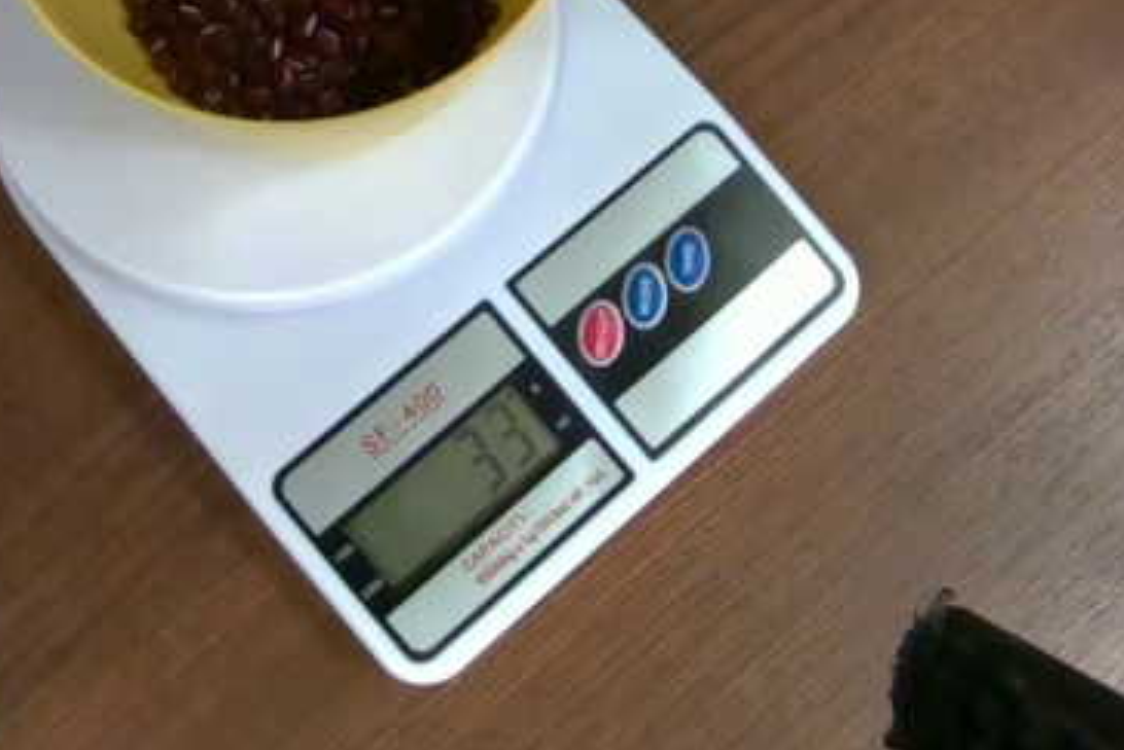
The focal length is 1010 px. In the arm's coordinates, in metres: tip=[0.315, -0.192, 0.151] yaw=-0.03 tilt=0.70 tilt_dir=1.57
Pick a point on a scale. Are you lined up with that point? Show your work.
Scale: at (205, 371)
Where the gripper would land, going straight down: (457, 594)
Error right in the picture: about -0.061 m
Error up in the picture: about 0.050 m
Picture right, in the arm's axes = (cos(yaw), sin(yaw)) = (cos(-0.03), sin(-0.03)) = (1.000, -0.030)
Picture up, in the arm's axes = (-sin(yaw), cos(yaw)) = (0.030, 1.000)
Move = error right * picture right + error up * picture up = -0.061 * (1.000, -0.030) + 0.050 * (0.030, 1.000) = (-0.059, 0.052) m
Goal = tip + move = (0.315, -0.192) + (-0.059, 0.052) = (0.256, -0.140) m
Distance to move = sqrt((-0.059)^2 + 0.052^2) = 0.079 m
Lined up (within 0.02 m)? 0.079 >= 0.02, so no
